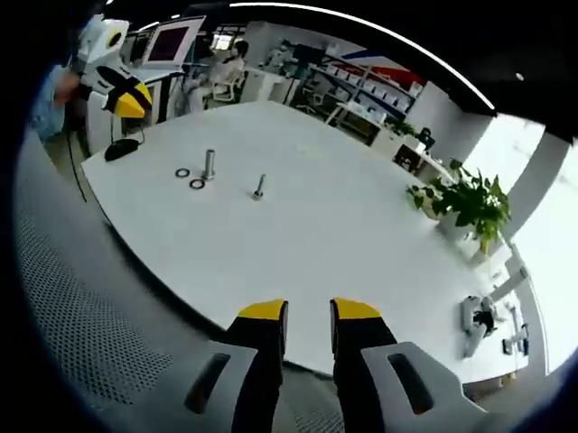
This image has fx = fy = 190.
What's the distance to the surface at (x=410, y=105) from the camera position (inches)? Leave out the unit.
160.4
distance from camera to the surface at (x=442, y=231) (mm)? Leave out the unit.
676
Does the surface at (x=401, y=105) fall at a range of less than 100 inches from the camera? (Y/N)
N.
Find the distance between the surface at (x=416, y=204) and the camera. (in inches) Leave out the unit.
26.5
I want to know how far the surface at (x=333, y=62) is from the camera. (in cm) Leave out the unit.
426.1
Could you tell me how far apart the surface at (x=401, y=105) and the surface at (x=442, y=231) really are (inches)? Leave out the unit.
201.8
